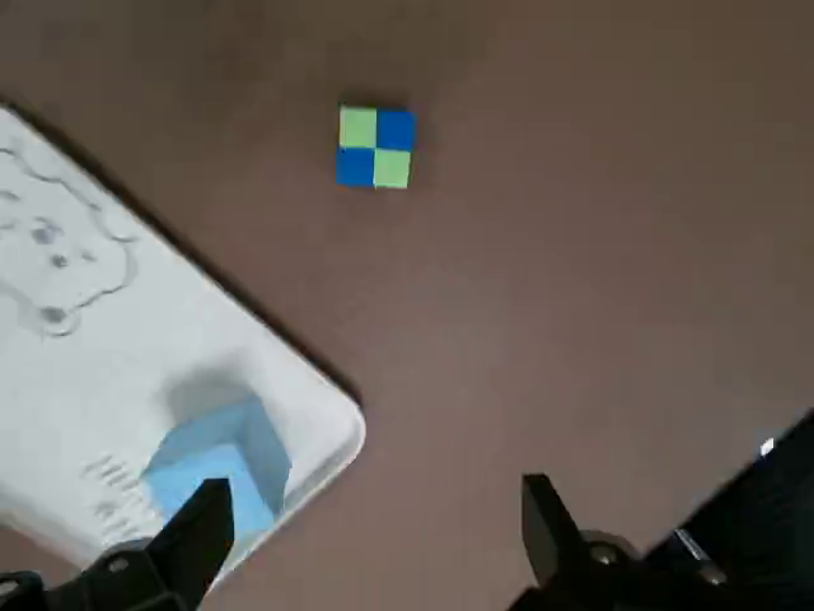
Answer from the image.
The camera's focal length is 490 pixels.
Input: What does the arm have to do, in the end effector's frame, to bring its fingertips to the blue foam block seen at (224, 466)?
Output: Left 9.6 cm, down 4.9 cm and forward 11.7 cm.
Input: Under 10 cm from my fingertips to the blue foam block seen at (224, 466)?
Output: No.
